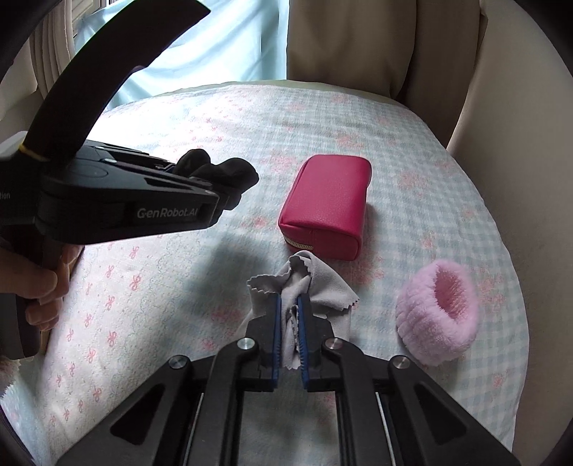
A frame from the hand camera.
Quick one: depth of the spot at (420, 100)? (in mm) A rough figure will do.

approximately 463 mm

Let me know the depth of the spot at (188, 72). (in mm) A rough figure will do.

approximately 681 mm

The spot at (444, 125) is further than the spot at (182, 369) by how much? (in mm) A rough figure will do.

approximately 417 mm

Which one is closer to the lens, the spot at (238, 172) or the spot at (153, 259), in this image?

the spot at (238, 172)

Compute the depth of the spot at (364, 79) in camera coordinates. (in mm) A rough figure will do.

approximately 487 mm

